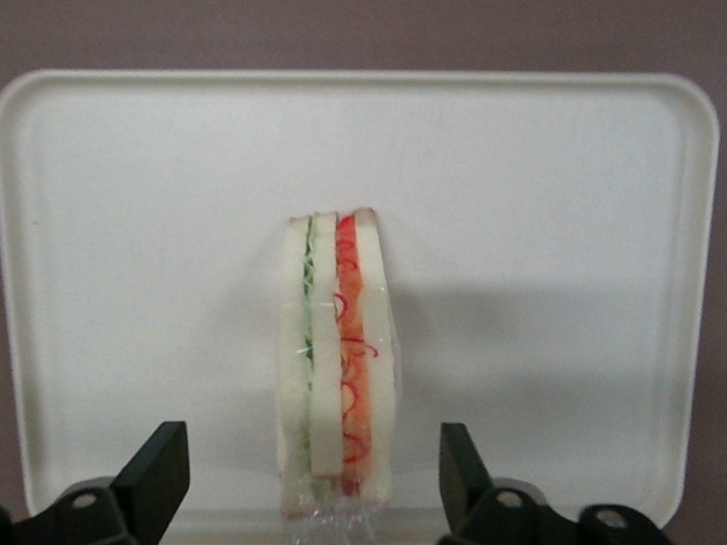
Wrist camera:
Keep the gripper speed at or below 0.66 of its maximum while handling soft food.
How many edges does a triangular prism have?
A triangular prism has nine edges.

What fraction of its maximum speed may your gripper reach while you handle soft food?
It may reach up to 0.66 of its maximum speed.

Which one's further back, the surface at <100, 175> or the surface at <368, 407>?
Looking at the surface at <100, 175> and the surface at <368, 407>, the one further back is the surface at <100, 175>.

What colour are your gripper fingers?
My gripper fingers are black.

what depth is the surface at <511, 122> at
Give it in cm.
From the viewpoint of this photo, the surface at <511, 122> is 27.4 cm away.

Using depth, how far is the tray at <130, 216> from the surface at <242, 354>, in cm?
The distance of the tray at <130, 216> from the surface at <242, 354> is about 9.7 cm.

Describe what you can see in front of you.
A sandwich in clear plastic wrap lies on a pale rectangular tray with rounded corners, which rests on a brownish surface. Its layers of white bread, green filling and orange-red filling face up. Two black gripper fingers reach in from the bottom corners of the view.

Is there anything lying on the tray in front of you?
Yes, a wrapped sandwich is lying on it.

